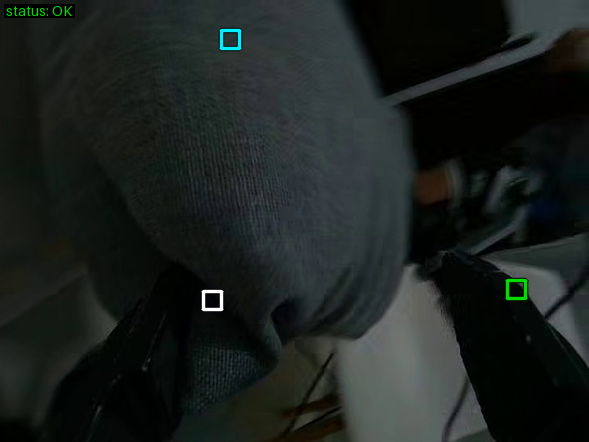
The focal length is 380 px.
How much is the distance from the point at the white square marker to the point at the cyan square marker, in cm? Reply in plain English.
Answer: From the point at the white square marker to the point at the cyan square marker it is 6.4 cm.
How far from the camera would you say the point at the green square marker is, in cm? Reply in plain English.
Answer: Seen from the camera, the point at the green square marker lies at a depth of 8.3 cm.
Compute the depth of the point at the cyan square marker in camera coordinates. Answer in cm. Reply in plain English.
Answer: The camera sees the point at the cyan square marker at a depth of 9.4 cm.
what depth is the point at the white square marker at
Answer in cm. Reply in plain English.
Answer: The distance between the lens and the point at the white square marker is 8.8 cm.
